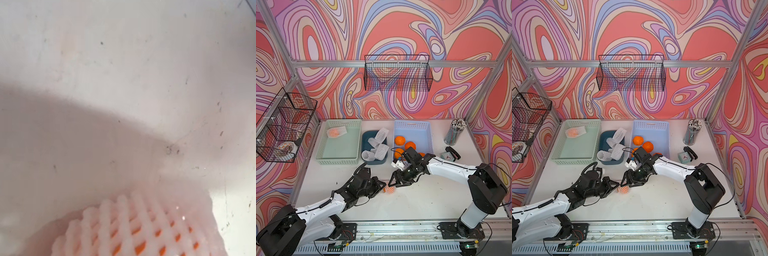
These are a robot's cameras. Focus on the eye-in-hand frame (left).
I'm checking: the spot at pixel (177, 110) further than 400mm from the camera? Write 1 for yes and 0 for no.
0
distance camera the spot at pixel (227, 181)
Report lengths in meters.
It's about 0.23m away.
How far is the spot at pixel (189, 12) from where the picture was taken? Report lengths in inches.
About 7in.
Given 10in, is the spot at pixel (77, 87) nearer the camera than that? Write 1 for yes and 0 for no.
1
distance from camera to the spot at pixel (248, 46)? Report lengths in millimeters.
Somewhere near 219mm.
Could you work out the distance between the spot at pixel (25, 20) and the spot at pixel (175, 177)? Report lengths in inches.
About 4in.
